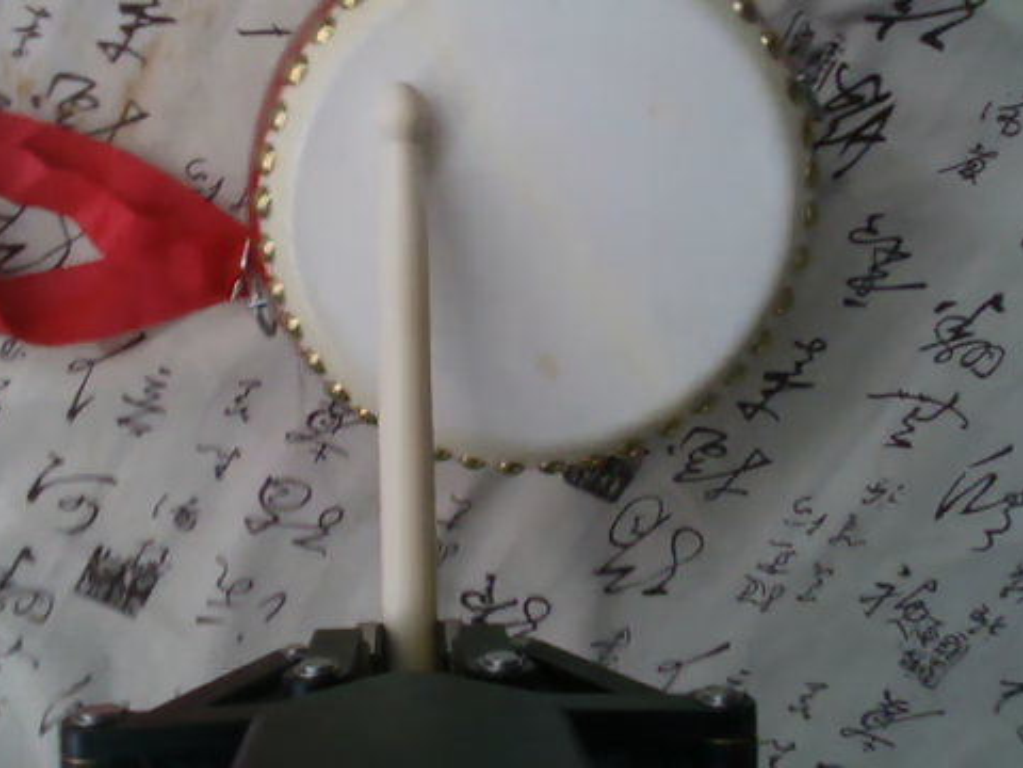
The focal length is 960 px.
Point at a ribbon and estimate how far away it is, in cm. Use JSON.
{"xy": [167, 237], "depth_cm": 37.3}
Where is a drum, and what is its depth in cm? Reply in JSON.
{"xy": [621, 173], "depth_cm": 27.3}
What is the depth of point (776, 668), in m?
0.457
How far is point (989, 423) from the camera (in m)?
0.419
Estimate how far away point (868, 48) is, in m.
0.367
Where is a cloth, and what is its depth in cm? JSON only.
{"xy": [52, 525], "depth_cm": 43.4}
